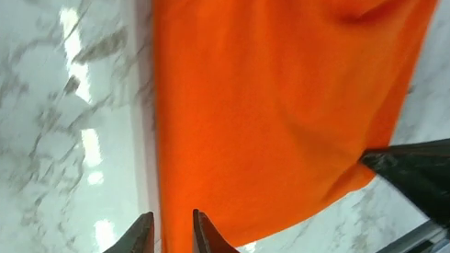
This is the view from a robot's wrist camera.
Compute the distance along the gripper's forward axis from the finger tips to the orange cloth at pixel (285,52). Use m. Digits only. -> 0.108
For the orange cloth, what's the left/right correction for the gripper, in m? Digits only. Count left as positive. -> -0.067
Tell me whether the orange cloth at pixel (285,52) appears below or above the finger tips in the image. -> above
